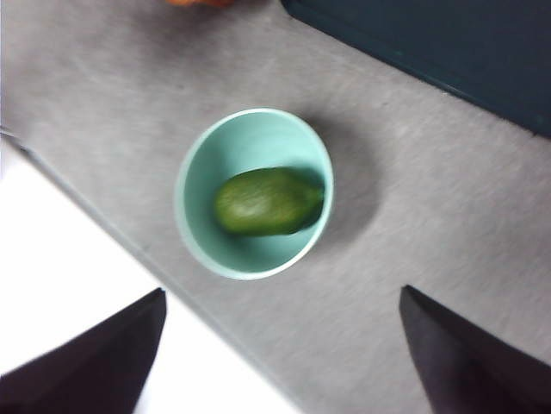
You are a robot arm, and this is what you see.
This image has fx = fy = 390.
Should you shift left or right to be lined up with the bowl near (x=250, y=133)? Reply in plain English.

My answer: left.

Should you shift left or right to be lined up with the avocado? Reply in plain English.

My answer: left.

Forward distance along the approach axis, fingertips to the bowl? Roughly is fine. Reply in plain English.

Still 8 inches.

Along the approach direction, how far is the avocado past the fingertips? Roughly is fine. Reply in plain English.

Approximately 6 inches.

I want to point straight at the bowl. In my camera view, up or down? Reply in plain English.

Direction: up.

